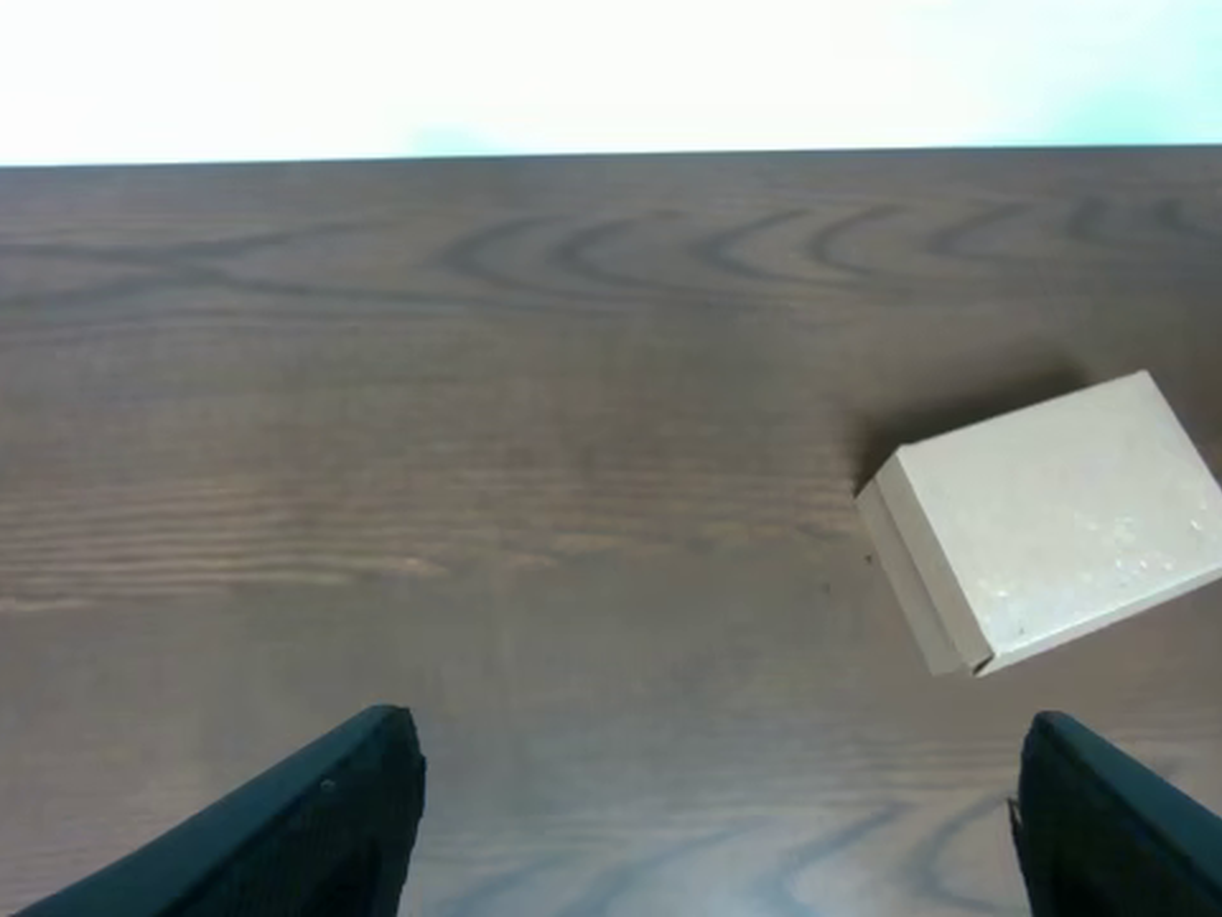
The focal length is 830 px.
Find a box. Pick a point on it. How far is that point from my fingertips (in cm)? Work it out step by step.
Where the fingertips would meet: pixel (705, 751), depth: about 9.5 cm
Box: pixel (1050, 518), depth: about 51.1 cm
Forward = object depth - fingertip depth = 51.1 - 9.5 = 41.6 cm
Right of the fingertips: about 20.9 cm
Down from the fingertips: about 0.3 cm
Total distance = sqrt(forward^2 + right^2 + down^2) = sqrt(41.6^2 + 20.9^2 + 0.3^2) = 46.6 cm
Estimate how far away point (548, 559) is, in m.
0.572
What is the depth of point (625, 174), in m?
0.709
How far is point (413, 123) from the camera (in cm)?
64.9
